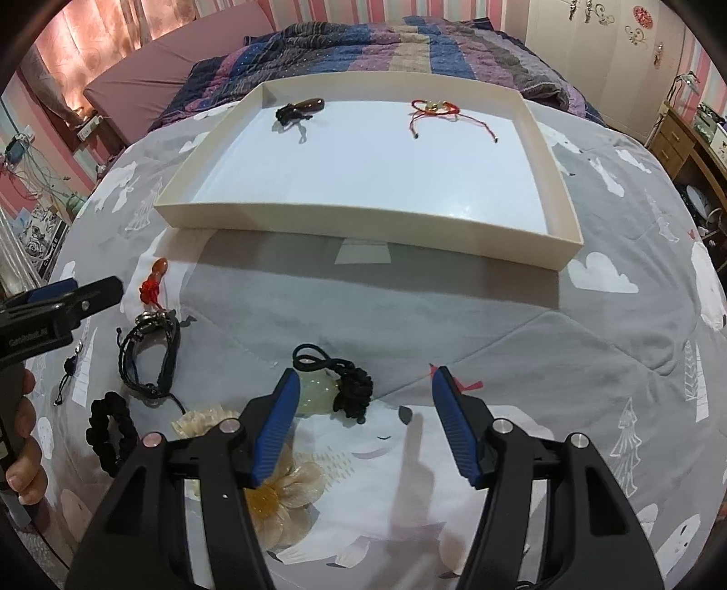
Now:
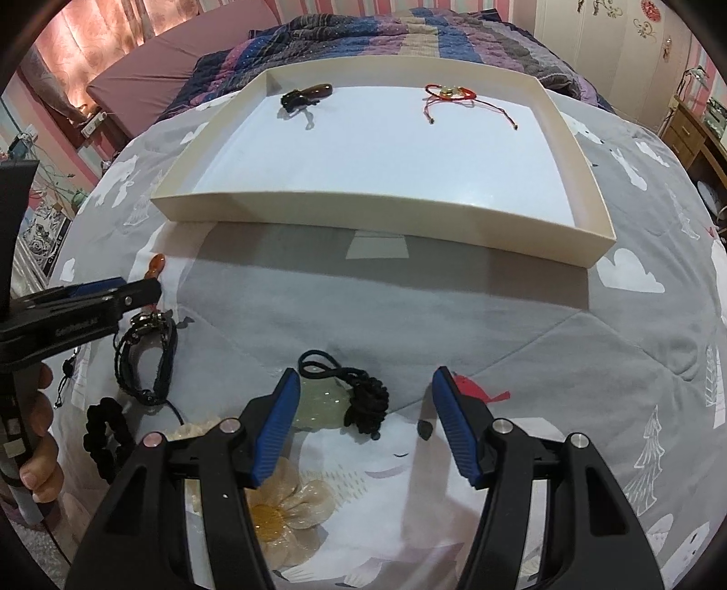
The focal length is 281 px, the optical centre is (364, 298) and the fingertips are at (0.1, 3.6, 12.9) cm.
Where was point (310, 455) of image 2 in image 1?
[303, 439]
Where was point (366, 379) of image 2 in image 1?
[352, 369]
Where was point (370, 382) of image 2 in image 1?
[357, 372]
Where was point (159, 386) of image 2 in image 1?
[162, 380]
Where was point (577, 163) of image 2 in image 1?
[551, 173]
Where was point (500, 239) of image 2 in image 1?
[475, 246]
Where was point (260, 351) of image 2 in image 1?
[258, 347]
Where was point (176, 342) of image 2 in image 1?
[179, 340]
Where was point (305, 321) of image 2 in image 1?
[300, 319]
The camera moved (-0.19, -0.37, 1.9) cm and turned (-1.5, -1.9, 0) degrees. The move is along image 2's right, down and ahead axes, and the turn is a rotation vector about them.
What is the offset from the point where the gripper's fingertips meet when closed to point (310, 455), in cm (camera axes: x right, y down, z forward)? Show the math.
Same point in image 1: (303, 439)
Lens distortion: too large to triangulate
Estimated depth ≈ 11.9 cm
Right of the camera ≈ -2.6 cm
Down from the camera ≈ 7.7 cm
Offset = (right, down, depth) - fingertips = (-2.6, 7.7, 11.9) - (0.1, 3.6, 12.9) = (-2.7, 4.1, -1.0) cm
If I closed now, would that point be between the fingertips? no
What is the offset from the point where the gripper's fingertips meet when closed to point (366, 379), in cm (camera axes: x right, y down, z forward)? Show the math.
Same point in image 1: (352, 369)
Lens distortion: small
With the camera's turn undone = (352, 369) rotated by (1.5, 1.9, 0) degrees = (361, 361)
Parallax in y = 361 - 379 = -18 px
Pixels from centre = 361 - 298 = 63 px
Depth = (focal length * move down - pixels from centre * move ahead) / parallax = (281 * (-0.37) - 63 * 1.9) / (-18) = (-103.97 - 119.7) / (-18) = -223.67 / (-18) = 12.4 cm
Right of the camera = (x - centre x) * depth / focal length = (366 - 364) * 12.4 / 281 = 0.1 cm
Down from the camera = (y - centre y) * depth / focal length = (379 - 298) * 12.4 / 281 = 3.6 cm
Offset = (right, down, depth) - fingertips = (0.1, 3.6, 12.4) - (0.1, 3.6, 12.9) = (0.0, 0.0, -0.5) cm
If I closed now, would that point be between the fingertips? yes
